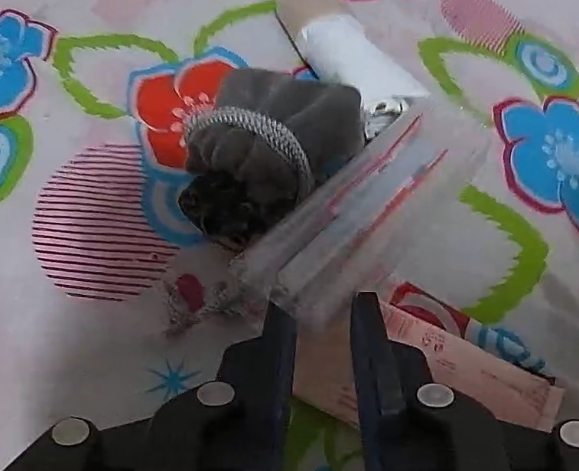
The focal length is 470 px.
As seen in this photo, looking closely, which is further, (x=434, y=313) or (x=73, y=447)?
(x=434, y=313)

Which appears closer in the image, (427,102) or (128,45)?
(427,102)

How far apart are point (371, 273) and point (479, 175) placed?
3.08 inches

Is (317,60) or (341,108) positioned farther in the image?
(317,60)

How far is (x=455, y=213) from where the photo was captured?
169mm

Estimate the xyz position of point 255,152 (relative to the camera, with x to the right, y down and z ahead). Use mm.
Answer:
(-10, -23, 130)

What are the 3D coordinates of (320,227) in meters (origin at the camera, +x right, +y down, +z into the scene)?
(0.009, -0.002, 0.131)

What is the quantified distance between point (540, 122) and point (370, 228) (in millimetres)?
124

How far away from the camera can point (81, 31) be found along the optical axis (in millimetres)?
201

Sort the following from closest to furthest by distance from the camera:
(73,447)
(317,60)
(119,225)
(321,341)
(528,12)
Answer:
(73,447), (321,341), (119,225), (317,60), (528,12)

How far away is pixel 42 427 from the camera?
0.12m

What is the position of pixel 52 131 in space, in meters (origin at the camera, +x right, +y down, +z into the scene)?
(-0.099, -0.040, 0.174)

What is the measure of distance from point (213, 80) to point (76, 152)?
6.5cm

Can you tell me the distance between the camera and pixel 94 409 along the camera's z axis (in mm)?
130

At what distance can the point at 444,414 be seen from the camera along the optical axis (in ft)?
0.25

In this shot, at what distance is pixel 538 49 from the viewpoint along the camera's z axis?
0.22m

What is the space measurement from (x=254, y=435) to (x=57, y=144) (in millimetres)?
146

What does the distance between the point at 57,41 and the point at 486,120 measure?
0.21m

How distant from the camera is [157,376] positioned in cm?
13.7

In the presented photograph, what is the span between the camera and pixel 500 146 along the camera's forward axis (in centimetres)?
18.5

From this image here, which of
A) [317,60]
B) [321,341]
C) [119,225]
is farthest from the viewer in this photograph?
[317,60]

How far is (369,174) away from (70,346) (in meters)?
0.11

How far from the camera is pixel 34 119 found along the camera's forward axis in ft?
0.58
